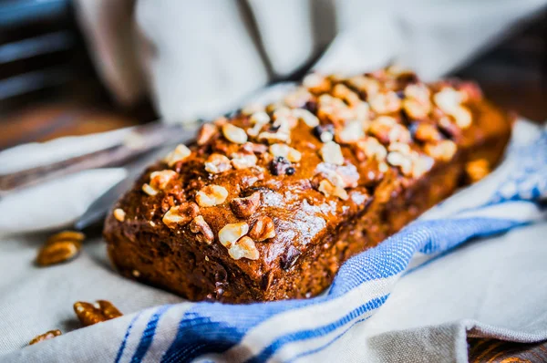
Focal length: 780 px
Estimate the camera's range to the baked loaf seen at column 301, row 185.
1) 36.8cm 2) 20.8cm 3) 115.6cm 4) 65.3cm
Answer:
1
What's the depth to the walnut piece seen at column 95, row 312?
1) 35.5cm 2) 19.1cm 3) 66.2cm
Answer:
1
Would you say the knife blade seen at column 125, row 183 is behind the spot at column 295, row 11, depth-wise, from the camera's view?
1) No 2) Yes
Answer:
1
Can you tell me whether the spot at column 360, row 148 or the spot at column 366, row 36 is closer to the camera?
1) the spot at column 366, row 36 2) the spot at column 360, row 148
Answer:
2
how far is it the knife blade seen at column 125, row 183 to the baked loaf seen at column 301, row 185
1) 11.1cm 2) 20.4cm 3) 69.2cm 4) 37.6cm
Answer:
1
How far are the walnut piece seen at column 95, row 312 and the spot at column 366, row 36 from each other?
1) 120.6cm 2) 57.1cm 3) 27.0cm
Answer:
3
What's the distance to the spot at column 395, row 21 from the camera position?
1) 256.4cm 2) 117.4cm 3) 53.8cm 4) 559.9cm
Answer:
3
